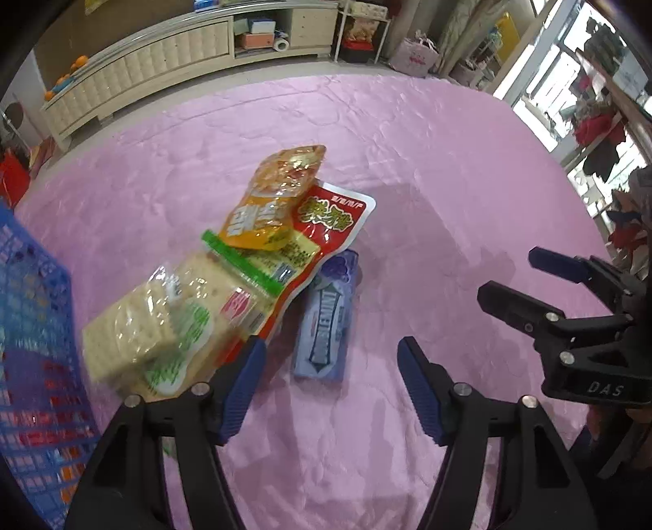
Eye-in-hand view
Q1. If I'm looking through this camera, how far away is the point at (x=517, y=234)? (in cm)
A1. 19

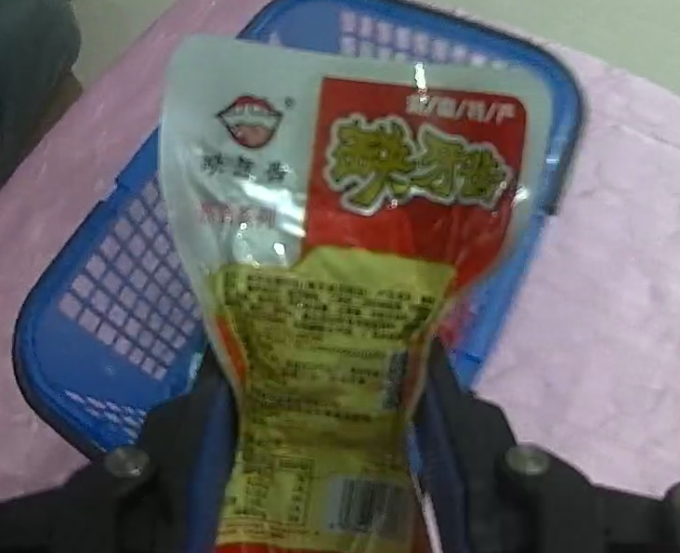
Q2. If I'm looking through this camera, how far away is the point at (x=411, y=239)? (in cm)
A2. 11

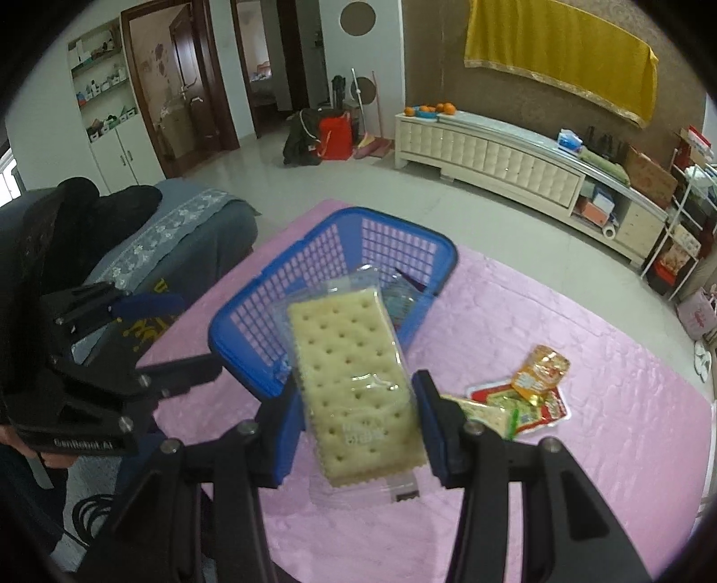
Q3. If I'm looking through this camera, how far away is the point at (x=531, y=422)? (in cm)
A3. 26

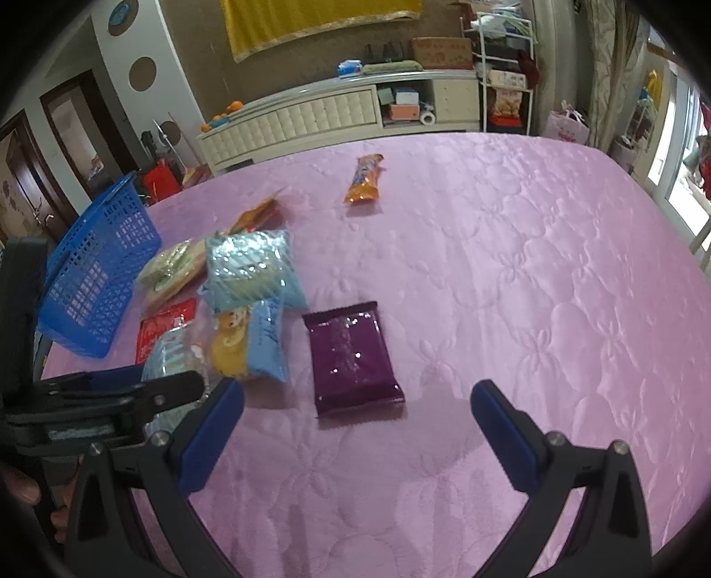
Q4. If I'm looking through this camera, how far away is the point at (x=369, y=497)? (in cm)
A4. 14

